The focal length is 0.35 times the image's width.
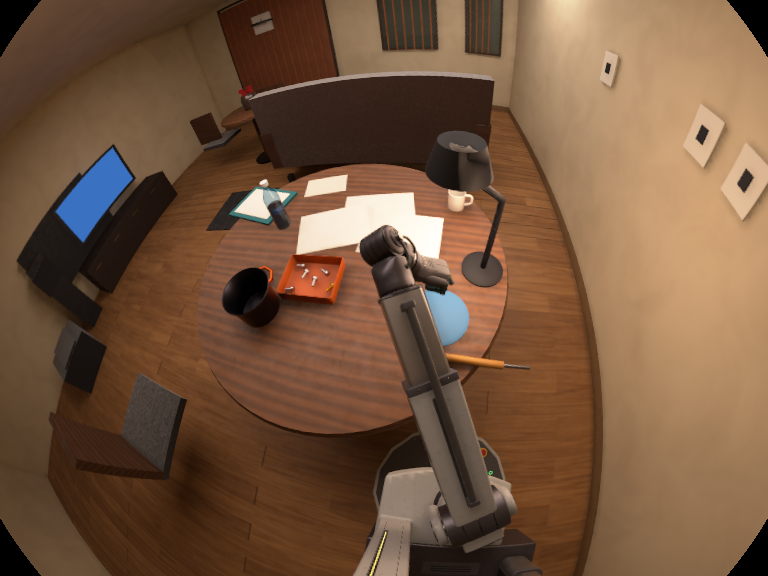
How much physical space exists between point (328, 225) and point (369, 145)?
1.449 m

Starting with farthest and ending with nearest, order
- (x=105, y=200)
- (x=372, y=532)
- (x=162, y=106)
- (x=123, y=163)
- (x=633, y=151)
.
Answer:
(x=162, y=106) → (x=123, y=163) → (x=105, y=200) → (x=633, y=151) → (x=372, y=532)

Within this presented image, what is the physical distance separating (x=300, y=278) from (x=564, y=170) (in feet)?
7.710

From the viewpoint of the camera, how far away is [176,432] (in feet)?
3.133

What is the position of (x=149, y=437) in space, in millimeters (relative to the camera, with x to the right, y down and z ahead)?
(-1260, 803, 897)

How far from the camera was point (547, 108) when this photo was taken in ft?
6.625

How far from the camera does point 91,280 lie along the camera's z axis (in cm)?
206.5

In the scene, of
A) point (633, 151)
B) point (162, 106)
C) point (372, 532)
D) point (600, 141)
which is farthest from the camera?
point (162, 106)

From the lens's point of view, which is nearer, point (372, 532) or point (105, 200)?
point (372, 532)

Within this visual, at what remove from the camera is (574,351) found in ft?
4.754

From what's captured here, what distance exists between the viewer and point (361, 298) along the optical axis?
3.066 feet

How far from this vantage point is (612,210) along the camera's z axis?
1.229 metres

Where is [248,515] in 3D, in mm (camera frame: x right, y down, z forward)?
(-826, 1386, 1080)

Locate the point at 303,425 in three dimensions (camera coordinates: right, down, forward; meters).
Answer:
(-0.241, 0.412, 0.713)

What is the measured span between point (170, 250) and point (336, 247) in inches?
106.45

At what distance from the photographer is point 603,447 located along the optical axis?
39.60 inches

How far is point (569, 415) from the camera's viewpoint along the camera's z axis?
124.0 cm

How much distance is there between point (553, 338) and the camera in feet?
4.995

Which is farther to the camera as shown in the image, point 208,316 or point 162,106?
point 162,106

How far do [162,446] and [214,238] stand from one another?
7.000 ft

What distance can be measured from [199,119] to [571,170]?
4464mm

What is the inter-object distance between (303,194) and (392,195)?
47.4cm
